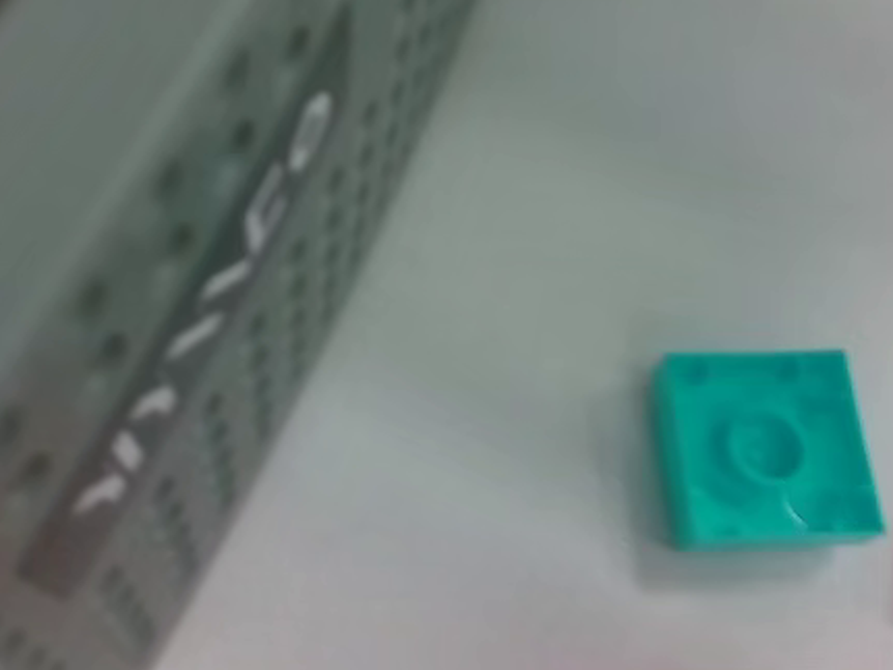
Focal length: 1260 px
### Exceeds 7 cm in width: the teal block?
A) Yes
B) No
B) No

